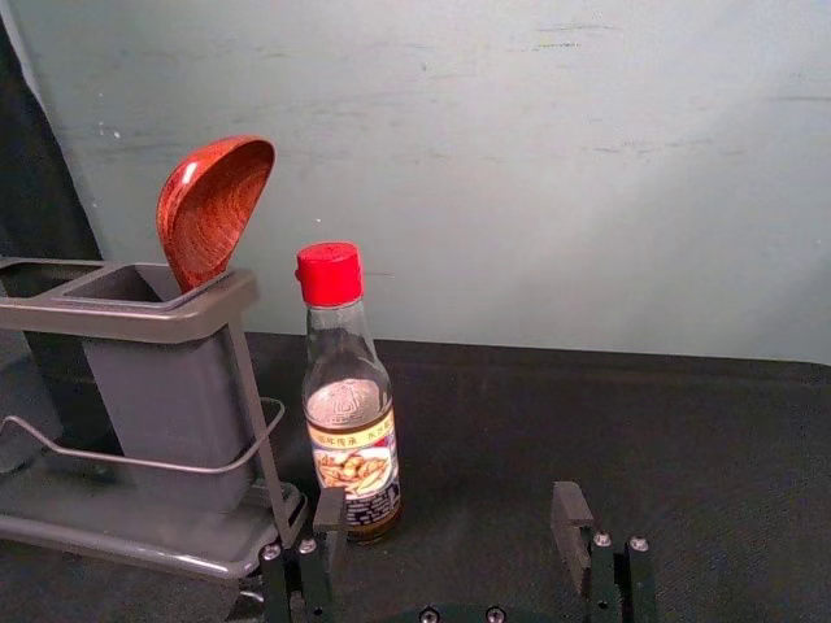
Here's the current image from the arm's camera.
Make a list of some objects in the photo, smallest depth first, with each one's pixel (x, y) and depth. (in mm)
gray utensil holder: [162, 360]; 229 mm
glass sauce bottle: [347, 395]; 276 mm

